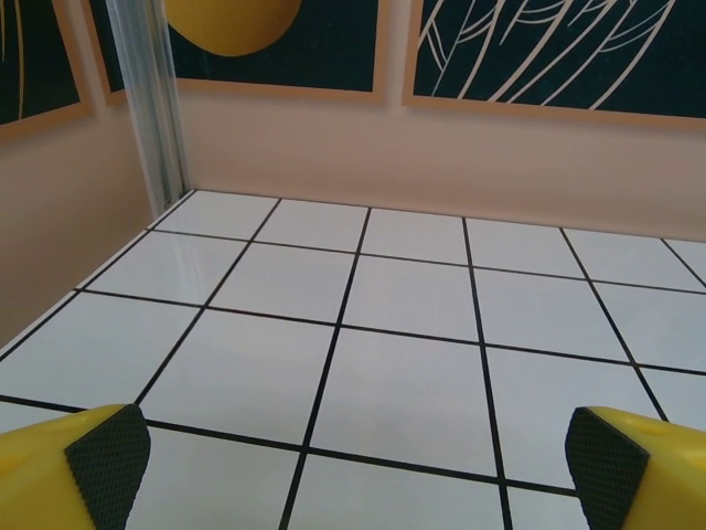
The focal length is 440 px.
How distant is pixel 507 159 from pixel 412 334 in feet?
0.830

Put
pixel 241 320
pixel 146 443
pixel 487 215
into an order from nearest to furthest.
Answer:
pixel 146 443, pixel 241 320, pixel 487 215

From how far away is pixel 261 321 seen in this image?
0.309 m

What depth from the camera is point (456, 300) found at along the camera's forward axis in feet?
1.116

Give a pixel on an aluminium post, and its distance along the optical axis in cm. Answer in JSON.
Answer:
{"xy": [160, 109], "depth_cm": 46.6}

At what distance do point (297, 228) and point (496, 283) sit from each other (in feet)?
0.636

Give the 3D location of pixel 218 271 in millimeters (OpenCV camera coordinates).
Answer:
(-110, 3, 362)

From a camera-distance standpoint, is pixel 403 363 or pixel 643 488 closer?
pixel 643 488

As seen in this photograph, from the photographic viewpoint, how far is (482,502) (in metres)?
0.205

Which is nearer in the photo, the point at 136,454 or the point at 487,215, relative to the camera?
the point at 136,454

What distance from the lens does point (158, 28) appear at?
43.4 centimetres

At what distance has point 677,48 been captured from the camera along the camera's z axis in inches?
15.24

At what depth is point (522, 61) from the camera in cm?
41.1

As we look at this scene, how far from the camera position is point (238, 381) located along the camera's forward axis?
26.2 cm

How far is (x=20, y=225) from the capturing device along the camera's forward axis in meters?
0.326

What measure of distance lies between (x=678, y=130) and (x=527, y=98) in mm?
148

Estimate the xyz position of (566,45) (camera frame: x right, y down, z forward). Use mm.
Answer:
(199, -205, 399)

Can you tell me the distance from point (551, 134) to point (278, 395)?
37.1 cm
